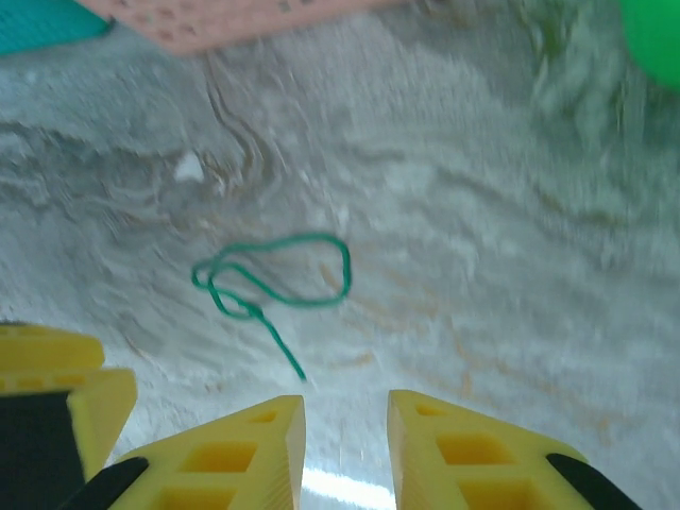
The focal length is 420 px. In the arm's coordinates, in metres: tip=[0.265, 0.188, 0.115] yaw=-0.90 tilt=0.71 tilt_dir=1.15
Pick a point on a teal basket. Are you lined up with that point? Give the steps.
Teal basket: at (32, 23)
Spot straight below the gripper: (429, 369)
Offset right in the picture ≈ -0.229 m
Offset up in the picture ≈ 0.215 m
Picture right, in the arm's axes = (cos(yaw), sin(yaw)) = (cos(-0.90), sin(-0.90)) = (0.622, -0.783)
Picture up, in the arm's axes = (-sin(yaw), cos(yaw)) = (0.783, 0.622)
Move = offset right * picture right + offset up * picture up = -0.229 * (0.622, -0.783) + 0.215 * (0.783, 0.622) = (0.026, 0.313) m
Goal = tip + move = (0.265, 0.188) + (0.026, 0.313) = (0.291, 0.501) m
Length of the move = sqrt(0.026^2 + 0.313^2) = 0.314 m
Lined up (within 0.02 m)? 0.314 >= 0.02, so no
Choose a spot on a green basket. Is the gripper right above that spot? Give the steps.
Green basket: at (650, 20)
Spot straight below the gripper: (429, 369)
Offset right in the picture ≈ 0.087 m
Offset up in the picture ≈ 0.114 m
Picture right, in the arm's axes = (cos(yaw), sin(yaw)) = (cos(-0.90), sin(-0.90)) = (0.622, -0.783)
Picture up, in the arm's axes = (-sin(yaw), cos(yaw)) = (0.783, 0.622)
Move = offset right * picture right + offset up * picture up = 0.087 * (0.622, -0.783) + 0.114 * (0.783, 0.622) = (0.143, 0.003) m
Goal = tip + move = (0.265, 0.188) + (0.143, 0.003) = (0.408, 0.191) m
Length of the move = sqrt(0.143^2 + 0.003^2) = 0.143 m
Lined up (within 0.02 m)? 0.143 >= 0.02, so no
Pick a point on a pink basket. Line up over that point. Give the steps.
Pink basket: at (185, 27)
Spot straight below the gripper: (429, 369)
Offset right in the picture ≈ -0.113 m
Offset up in the picture ≈ 0.181 m
Picture right, in the arm's axes = (cos(yaw), sin(yaw)) = (cos(-0.90), sin(-0.90)) = (0.622, -0.783)
Picture up, in the arm's axes = (-sin(yaw), cos(yaw)) = (0.783, 0.622)
Move = offset right * picture right + offset up * picture up = -0.113 * (0.622, -0.783) + 0.181 * (0.783, 0.622) = (0.071, 0.201) m
Goal = tip + move = (0.265, 0.188) + (0.071, 0.201) = (0.336, 0.389) m
Length of the move = sqrt(0.071^2 + 0.201^2) = 0.213 m
Lined up to begin with (within 0.02 m)? 0.213 >= 0.02, so no
